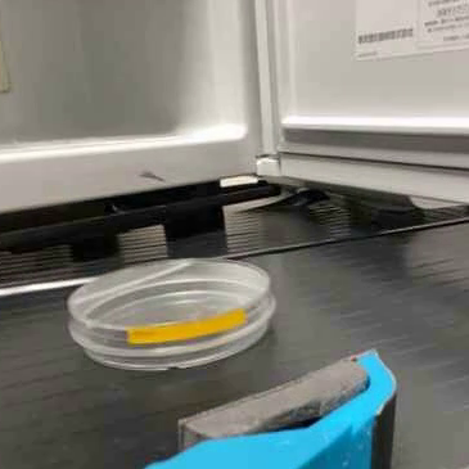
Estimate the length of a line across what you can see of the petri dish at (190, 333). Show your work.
True size ~ 9.0 cm
Edge pixels: (68, 324), (275, 304)
Size in pixels = sqrt((275 - 68)**2 + (324 - 304)**2) = 208 px
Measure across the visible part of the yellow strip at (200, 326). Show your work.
True size ~ 4.8 cm
Edge pixels: (127, 339), (246, 318)
Size in pixels = sqrt((246 - 127)**2 + (339 - 318)**2) = 121 px
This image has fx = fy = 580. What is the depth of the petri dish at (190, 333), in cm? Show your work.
Depth = focal length * true size / size in pixels = 580 * 9.0 / 208 = 25.1 cm
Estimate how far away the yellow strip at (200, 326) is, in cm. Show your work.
Depth = focal length * true size / size in pixels = 580 * 4.8 / 121 = 23.0 cm
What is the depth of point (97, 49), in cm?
62.7
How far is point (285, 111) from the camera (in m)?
0.462
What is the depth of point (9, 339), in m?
0.275
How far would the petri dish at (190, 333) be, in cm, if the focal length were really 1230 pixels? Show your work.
Depth = focal length * true size / size in pixels = 1230 * 9.0 / 208 = 53.2 cm
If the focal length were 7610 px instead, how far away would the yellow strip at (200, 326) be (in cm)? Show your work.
Depth = focal length * true size / size in pixels = 7610 * 4.8 / 121 = 301.9 cm
